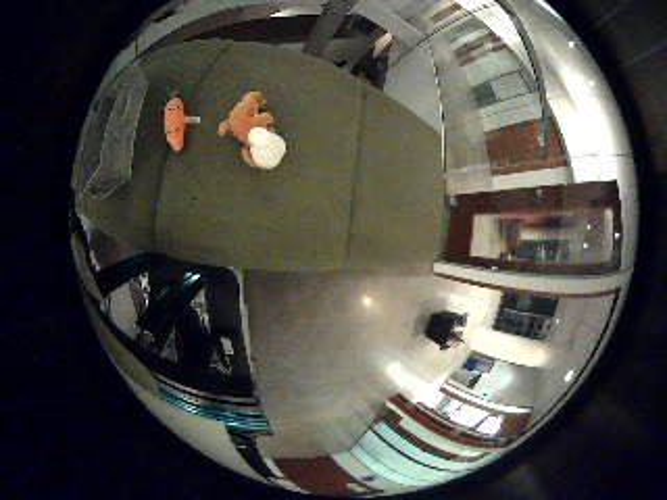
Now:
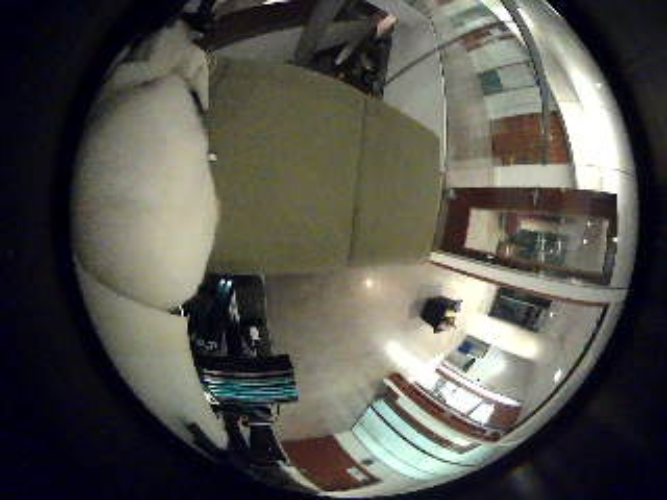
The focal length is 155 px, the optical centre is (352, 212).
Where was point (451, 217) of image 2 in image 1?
[453, 225]
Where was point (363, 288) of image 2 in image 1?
[362, 303]
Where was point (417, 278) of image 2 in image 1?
[421, 292]
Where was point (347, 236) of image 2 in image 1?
[343, 228]
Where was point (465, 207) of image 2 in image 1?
[467, 214]
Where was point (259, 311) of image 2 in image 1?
[234, 321]
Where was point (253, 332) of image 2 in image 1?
[226, 344]
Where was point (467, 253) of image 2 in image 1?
[471, 261]
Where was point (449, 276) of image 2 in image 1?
[452, 290]
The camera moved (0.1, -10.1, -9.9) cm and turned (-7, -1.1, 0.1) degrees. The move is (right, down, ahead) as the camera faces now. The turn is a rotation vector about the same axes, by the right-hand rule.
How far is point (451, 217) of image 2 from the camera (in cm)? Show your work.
In image 1: (453, 225)
Lens distortion: too large to triangulate
Estimated depth ≈ 166.6 cm
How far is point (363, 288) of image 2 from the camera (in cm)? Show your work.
In image 1: (362, 303)
Lens distortion: too large to triangulate
Estimated depth ≈ 121.7 cm
